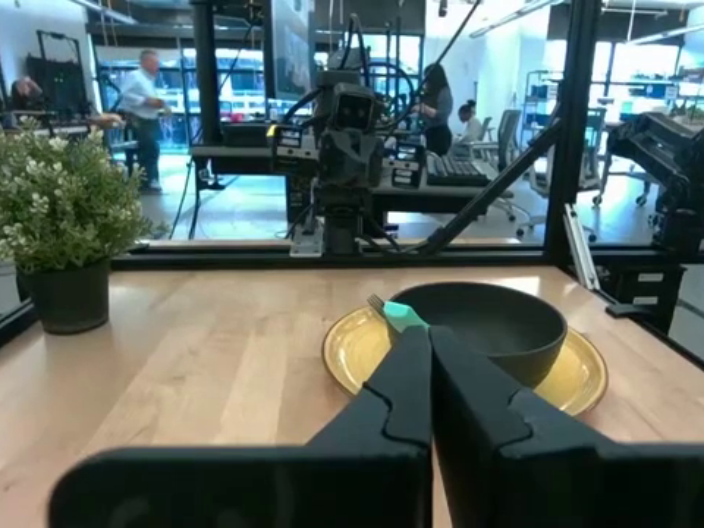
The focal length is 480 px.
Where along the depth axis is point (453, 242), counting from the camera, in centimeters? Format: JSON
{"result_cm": 87}
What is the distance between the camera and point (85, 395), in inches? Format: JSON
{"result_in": 17}
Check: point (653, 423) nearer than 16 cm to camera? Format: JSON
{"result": false}
